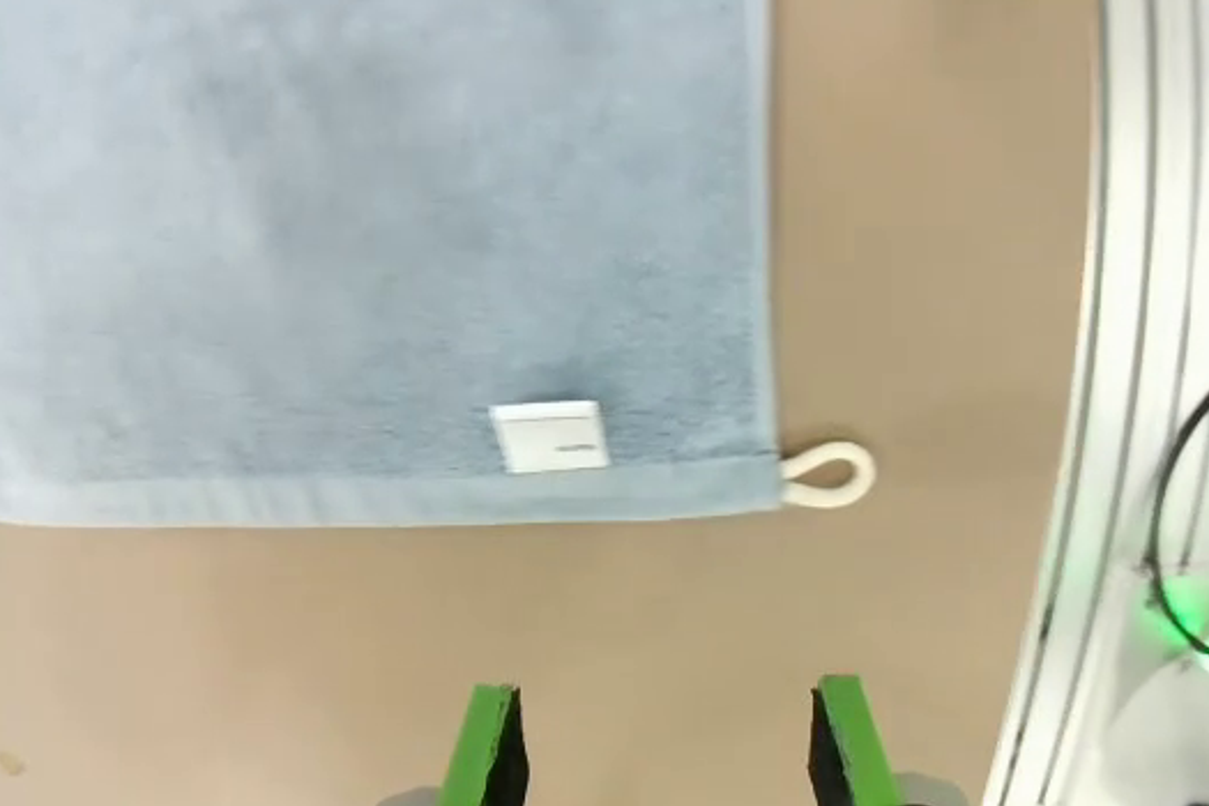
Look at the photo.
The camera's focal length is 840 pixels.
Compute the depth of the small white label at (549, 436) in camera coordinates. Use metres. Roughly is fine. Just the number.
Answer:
0.27
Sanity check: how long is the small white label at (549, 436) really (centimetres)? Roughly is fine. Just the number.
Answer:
4
